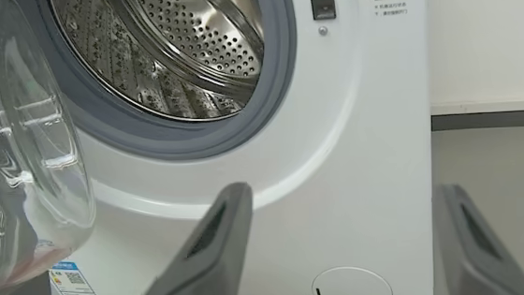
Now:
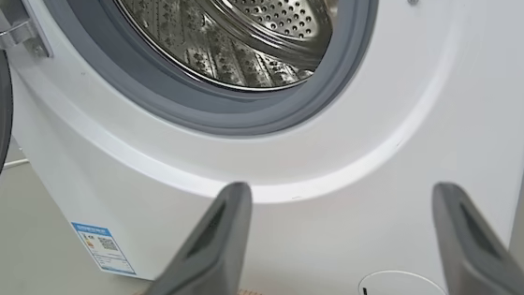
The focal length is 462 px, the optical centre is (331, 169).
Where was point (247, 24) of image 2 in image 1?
[195, 67]
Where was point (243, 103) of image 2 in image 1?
[192, 131]
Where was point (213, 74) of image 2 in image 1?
[165, 111]
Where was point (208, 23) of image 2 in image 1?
[158, 69]
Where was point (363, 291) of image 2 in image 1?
[316, 292]
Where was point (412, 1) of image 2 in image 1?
[322, 32]
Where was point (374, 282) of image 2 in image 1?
[325, 281]
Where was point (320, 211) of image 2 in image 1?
[269, 219]
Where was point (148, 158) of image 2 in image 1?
[110, 189]
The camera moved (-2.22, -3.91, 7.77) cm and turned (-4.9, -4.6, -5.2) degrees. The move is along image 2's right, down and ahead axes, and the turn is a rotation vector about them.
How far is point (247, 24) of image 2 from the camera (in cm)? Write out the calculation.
In image 1: (195, 67)
Lens distortion: small
Corrected for the turn = (195, 67) rotated by (4.9, 4.6, 5.2) degrees = (243, 17)
Parallax in y = 17 - 24 = -7 px, too small to triangulate
Depth by eye ≈ 79.5 cm
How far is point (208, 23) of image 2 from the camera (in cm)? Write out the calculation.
In image 1: (158, 69)
Lens distortion: small
Corrected for the turn = (158, 69) rotated by (4.9, 4.6, 5.2) degrees = (207, 16)
Parallax in y = 16 - 23 = -7 px, too small to triangulate
Depth by eye ≈ 72.0 cm
